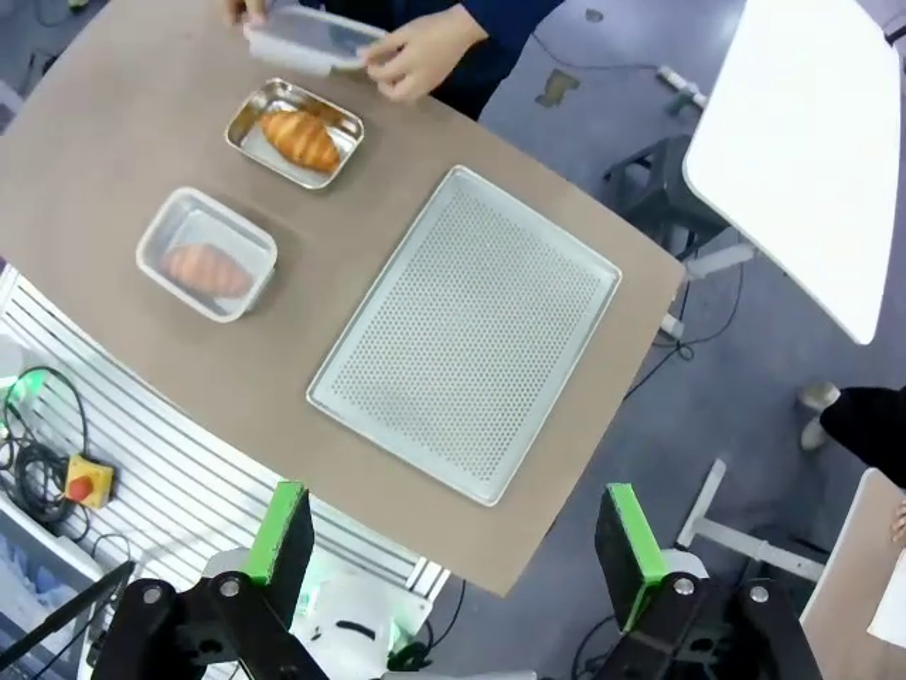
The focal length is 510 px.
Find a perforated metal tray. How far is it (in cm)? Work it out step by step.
Position in the image: (448, 369)
Opposite edges: (395, 455), (546, 218)
Apparent size = √((546 − 395)² + (455 − 218)²) = 281 px
True size ≈ 40.9 cm
Distance = focal length × true size ÷ apparent size = 510 × 40.9 ÷ 281 = 74.2 cm
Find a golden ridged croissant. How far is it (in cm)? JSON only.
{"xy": [293, 133], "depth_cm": 65.3}
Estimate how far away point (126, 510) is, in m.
0.756
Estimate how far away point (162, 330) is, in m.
0.659
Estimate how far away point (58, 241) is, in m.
0.638
